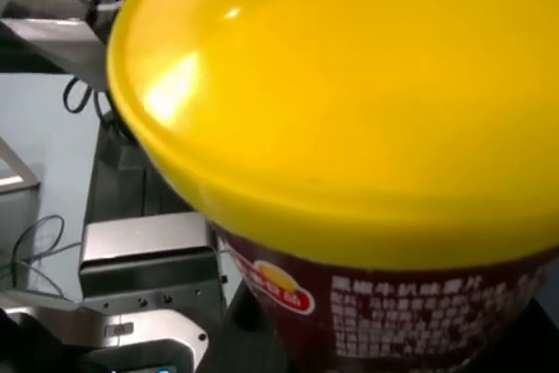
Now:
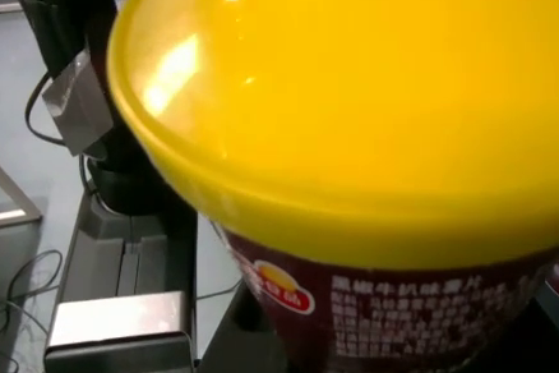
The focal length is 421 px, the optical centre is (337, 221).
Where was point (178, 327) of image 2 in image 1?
[204, 243]
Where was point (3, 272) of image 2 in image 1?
[7, 236]
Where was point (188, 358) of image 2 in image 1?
[215, 273]
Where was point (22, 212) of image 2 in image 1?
[19, 179]
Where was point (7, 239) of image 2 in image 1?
[6, 206]
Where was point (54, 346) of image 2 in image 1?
[87, 261]
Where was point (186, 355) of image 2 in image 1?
[214, 271]
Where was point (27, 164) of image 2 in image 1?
[20, 131]
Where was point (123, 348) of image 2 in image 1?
[153, 262]
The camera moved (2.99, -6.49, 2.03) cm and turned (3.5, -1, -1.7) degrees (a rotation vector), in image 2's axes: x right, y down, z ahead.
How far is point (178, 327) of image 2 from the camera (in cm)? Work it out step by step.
In image 1: (204, 243)
Lens distortion: small
Corrected for the turn = (204, 243) rotated by (-3.5, 1, 1.7) degrees = (210, 265)
Parallax in y = 265 - 327 = -62 px
Pixels from centre = 265 - 221 = 44 px
Depth = (focal length * move down - pixels from centre * move ahead) / parallax = (421 * (-6.49) - 44 * 2.03) / (-62) = (-2732.29 - 89.32) / (-62) = -2821.61 / (-62) = 45.5 cm
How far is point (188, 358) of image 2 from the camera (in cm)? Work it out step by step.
In image 1: (215, 273)
Lens distortion: small
Corrected for the turn = (215, 273) rotated by (-3.5, 1, 1.7) degrees = (220, 295)
Parallax in y = 295 - 358 = -63 px
Pixels from centre = 295 - 221 = 74 px
Depth = (focal length * move down - pixels from centre * move ahead) / parallax = (421 * (-6.49) - 74 * 2.03) / (-63) = (-2732.29 - 150.22) / (-63) = -2882.51 / (-63) = 45.8 cm
